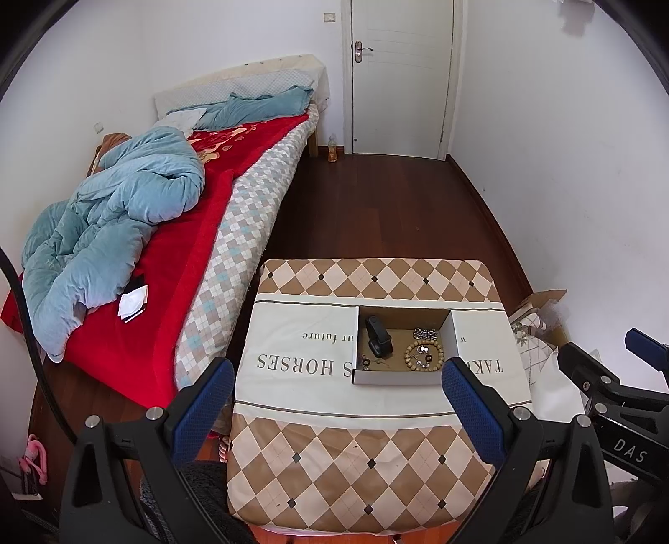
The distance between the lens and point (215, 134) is 1.38 m.
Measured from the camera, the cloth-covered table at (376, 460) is 0.34 m away.
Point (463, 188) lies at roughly 1.74 m from the camera.
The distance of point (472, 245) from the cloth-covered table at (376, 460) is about 1.33 m.
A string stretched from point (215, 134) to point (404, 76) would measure 1.50 m.
